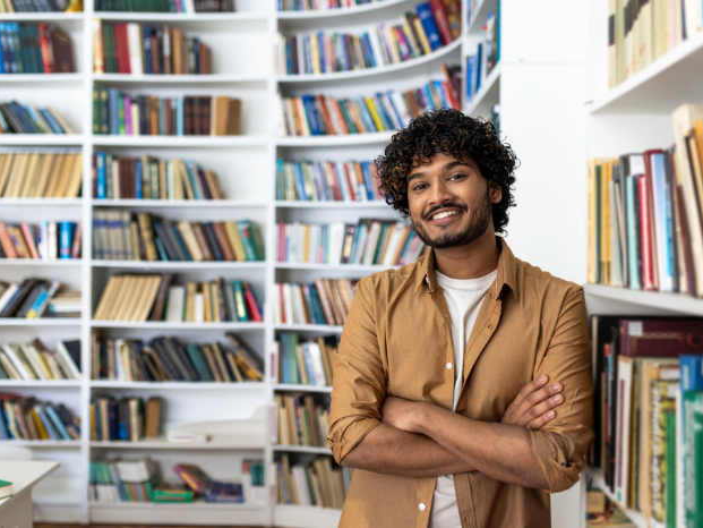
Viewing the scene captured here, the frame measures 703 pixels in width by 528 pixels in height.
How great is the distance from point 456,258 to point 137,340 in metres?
2.39

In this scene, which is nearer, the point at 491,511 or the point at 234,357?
the point at 491,511

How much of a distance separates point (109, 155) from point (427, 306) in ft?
7.98

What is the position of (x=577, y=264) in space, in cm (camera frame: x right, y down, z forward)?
(73, 0, 168)

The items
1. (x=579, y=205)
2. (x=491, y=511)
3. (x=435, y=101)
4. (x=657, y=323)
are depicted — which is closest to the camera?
(x=657, y=323)

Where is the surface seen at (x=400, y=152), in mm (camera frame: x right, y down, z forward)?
(135, -308, 1451)

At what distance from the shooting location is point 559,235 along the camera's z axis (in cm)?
168

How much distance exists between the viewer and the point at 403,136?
146 cm

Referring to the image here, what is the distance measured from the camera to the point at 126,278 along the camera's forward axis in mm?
3050

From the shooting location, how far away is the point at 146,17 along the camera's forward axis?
9.90 feet

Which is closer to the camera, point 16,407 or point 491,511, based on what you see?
point 491,511

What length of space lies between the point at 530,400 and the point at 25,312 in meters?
2.98

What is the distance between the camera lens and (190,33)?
327 centimetres

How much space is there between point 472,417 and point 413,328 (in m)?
0.25

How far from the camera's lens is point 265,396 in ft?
10.6

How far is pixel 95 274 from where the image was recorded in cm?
310

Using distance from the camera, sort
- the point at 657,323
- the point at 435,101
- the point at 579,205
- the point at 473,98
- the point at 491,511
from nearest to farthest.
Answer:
1. the point at 657,323
2. the point at 491,511
3. the point at 579,205
4. the point at 473,98
5. the point at 435,101

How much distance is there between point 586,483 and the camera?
1.17 metres

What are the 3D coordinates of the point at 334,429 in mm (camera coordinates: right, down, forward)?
(-40, 395, 1253)

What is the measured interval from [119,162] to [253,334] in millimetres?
1265

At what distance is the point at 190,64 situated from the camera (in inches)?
121

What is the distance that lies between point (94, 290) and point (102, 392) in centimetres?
63

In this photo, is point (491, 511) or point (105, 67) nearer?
point (491, 511)
